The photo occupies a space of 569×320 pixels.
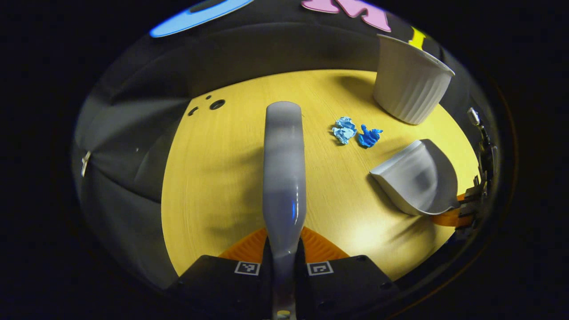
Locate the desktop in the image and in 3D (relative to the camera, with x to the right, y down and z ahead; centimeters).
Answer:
(222,178), at (-10.6, 3.0, 22.9)

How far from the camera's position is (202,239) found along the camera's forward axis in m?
0.175

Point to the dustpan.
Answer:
[418, 178]

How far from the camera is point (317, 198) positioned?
198 mm

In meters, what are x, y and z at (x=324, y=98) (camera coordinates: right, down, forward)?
(0.103, -0.182, 0.312)

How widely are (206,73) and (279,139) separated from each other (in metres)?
0.423

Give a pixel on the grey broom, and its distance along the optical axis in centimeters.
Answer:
[283,164], 10.6 centimeters

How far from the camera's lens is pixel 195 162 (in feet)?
0.836

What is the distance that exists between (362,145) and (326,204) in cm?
14.1

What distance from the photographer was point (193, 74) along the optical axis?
28.8cm

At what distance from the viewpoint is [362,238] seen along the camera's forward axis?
15.6 centimetres

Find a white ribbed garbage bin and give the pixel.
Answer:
(411,84)

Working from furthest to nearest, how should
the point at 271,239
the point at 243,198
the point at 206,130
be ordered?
the point at 206,130, the point at 243,198, the point at 271,239

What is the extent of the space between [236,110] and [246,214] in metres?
0.276

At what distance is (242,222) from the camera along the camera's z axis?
188 millimetres

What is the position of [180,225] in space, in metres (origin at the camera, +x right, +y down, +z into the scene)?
(-0.193, 0.134, 0.188)

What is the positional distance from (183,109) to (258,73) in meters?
0.313

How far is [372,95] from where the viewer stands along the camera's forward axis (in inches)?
12.32

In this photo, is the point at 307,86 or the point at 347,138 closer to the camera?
the point at 347,138

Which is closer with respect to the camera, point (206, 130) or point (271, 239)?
point (271, 239)

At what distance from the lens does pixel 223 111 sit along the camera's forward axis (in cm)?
32.8
